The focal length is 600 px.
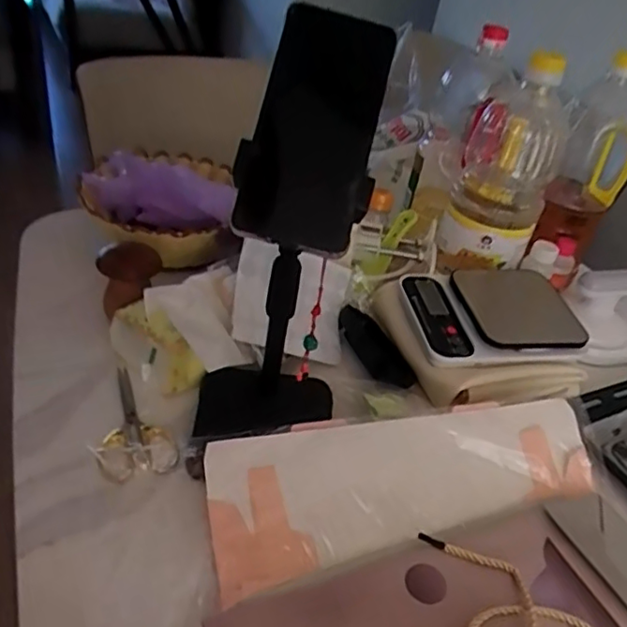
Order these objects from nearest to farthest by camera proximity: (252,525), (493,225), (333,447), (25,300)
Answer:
(252,525)
(333,447)
(25,300)
(493,225)

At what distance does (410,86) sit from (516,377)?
0.939 metres

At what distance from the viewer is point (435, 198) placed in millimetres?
806

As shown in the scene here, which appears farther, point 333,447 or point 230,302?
point 230,302

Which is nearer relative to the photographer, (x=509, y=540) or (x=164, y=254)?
(x=509, y=540)

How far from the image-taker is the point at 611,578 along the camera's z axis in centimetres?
44.3

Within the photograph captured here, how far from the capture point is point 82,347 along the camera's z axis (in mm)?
579

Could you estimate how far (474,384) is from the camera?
57.1 centimetres

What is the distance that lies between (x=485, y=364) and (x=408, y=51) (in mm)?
995

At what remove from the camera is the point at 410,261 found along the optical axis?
699mm

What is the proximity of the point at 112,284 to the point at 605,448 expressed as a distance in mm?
495

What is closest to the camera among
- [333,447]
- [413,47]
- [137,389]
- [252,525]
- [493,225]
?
[252,525]

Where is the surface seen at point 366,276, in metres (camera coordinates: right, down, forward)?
(0.059, -0.040, 0.669)

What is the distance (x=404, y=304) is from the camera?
0.618 meters

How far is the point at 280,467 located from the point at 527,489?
0.210 meters

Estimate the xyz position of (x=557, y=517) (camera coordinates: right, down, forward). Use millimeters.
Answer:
(193, 162, 478)

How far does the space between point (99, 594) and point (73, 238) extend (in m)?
0.421

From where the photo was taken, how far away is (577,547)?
1.510ft

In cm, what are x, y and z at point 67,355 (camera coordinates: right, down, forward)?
(-23.6, 4.1, 57.3)

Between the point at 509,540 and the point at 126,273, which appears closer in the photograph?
the point at 509,540

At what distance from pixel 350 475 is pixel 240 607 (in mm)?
130

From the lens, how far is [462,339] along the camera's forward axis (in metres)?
0.597

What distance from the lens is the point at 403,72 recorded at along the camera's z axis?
52.90 inches
